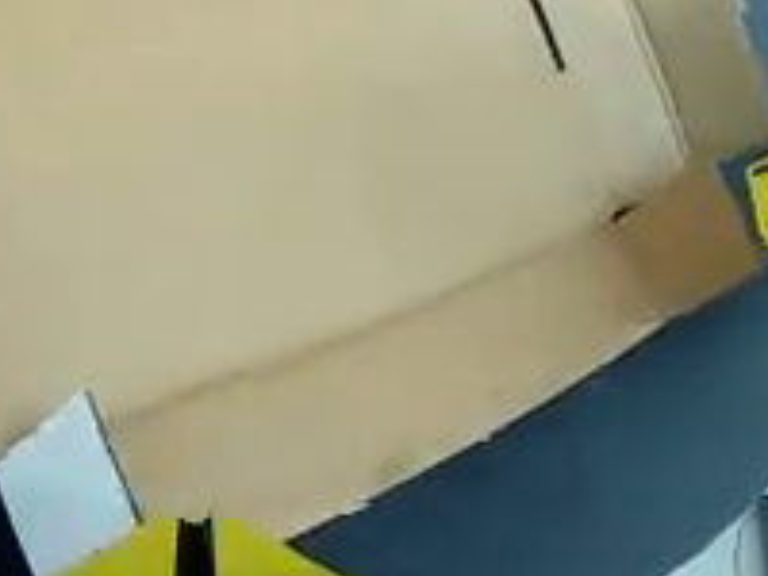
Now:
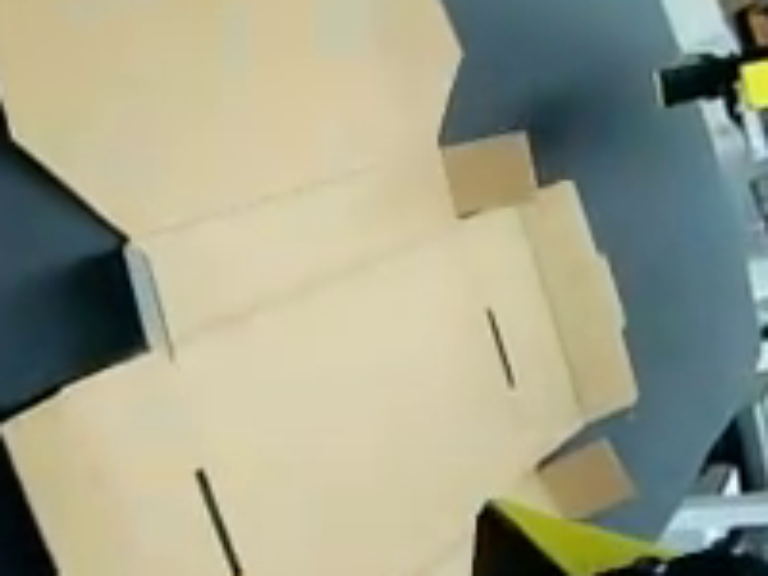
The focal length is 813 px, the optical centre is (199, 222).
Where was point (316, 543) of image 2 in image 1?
[104, 209]
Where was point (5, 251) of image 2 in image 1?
out of view
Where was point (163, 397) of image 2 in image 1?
out of view
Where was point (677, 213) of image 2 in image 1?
out of view
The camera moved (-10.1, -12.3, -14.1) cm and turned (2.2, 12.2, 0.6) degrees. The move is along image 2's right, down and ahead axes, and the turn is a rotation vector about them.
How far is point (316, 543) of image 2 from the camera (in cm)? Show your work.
In image 1: (104, 209)
Lens distortion: too large to triangulate
Depth ≈ 30.1 cm
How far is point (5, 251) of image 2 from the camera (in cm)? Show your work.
In image 1: out of view, so can't triangulate
Depth ≈ 26.1 cm
